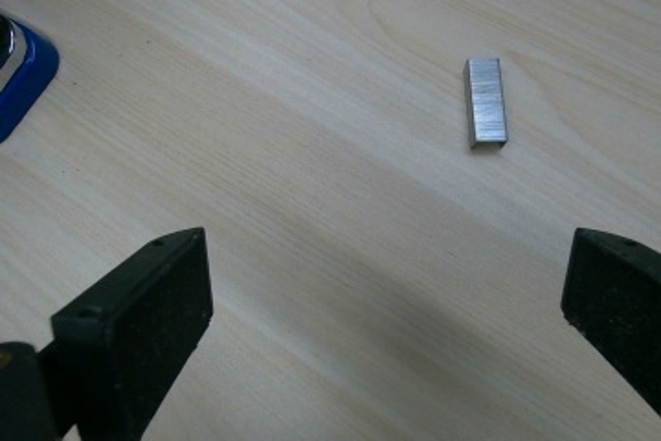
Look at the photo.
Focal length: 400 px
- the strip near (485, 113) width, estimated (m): 0.014
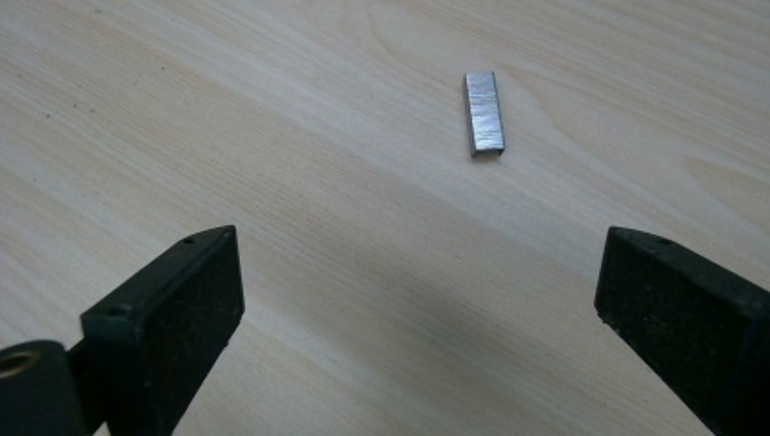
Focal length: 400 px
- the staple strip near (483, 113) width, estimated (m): 0.013
